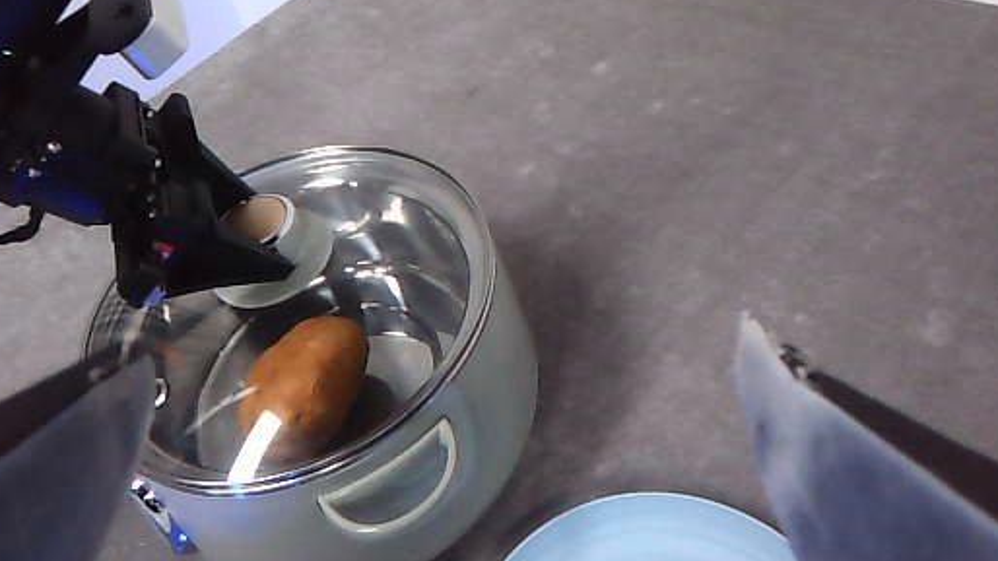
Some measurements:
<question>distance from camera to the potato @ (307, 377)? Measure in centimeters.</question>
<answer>49.2</answer>
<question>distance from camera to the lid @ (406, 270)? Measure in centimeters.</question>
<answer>58.3</answer>
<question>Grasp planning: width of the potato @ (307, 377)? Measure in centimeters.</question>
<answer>6.2</answer>
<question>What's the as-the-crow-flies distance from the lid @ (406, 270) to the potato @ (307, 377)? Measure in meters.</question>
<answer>0.116</answer>
